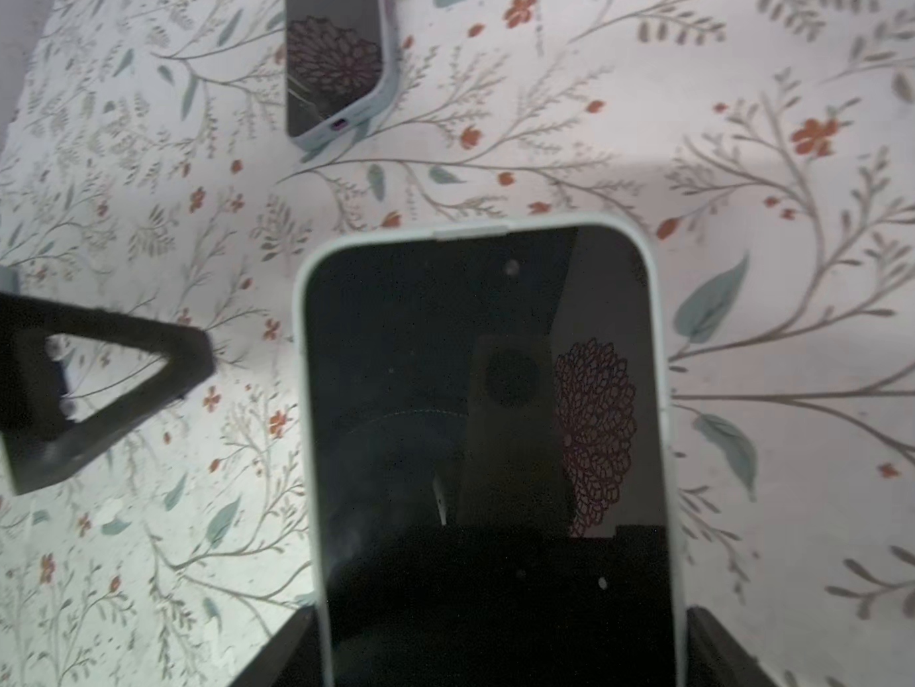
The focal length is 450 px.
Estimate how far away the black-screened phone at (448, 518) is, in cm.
8.8
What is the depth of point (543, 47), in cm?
19.9
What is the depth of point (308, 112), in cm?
24.6
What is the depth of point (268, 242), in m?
0.257
